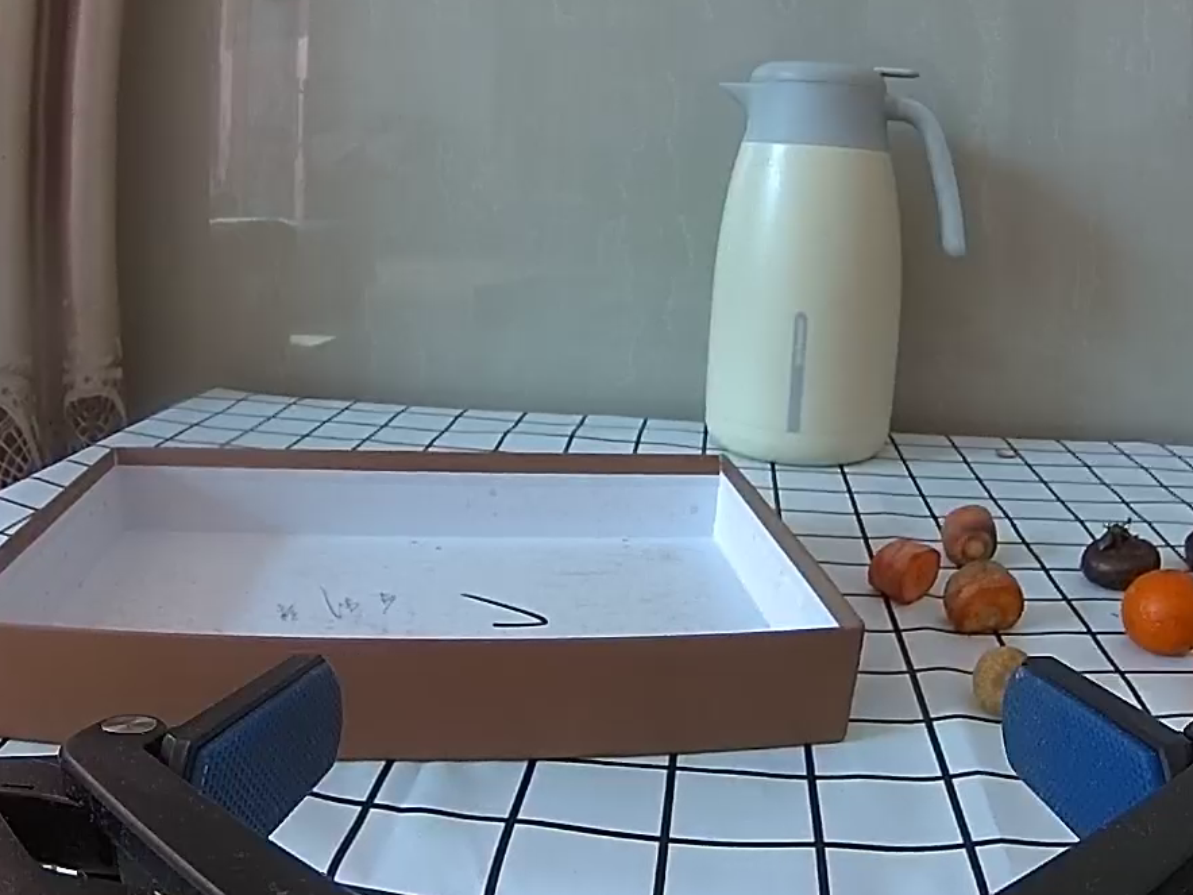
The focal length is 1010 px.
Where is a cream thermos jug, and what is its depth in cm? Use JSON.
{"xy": [807, 265], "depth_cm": 65.2}
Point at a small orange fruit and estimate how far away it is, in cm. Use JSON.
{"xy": [1166, 606], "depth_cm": 40.6}
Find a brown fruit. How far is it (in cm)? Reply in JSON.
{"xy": [980, 594], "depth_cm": 43.2}
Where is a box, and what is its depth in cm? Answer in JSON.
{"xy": [485, 600], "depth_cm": 44.6}
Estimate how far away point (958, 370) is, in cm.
79.5
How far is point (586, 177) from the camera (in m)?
0.782
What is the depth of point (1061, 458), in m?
0.726
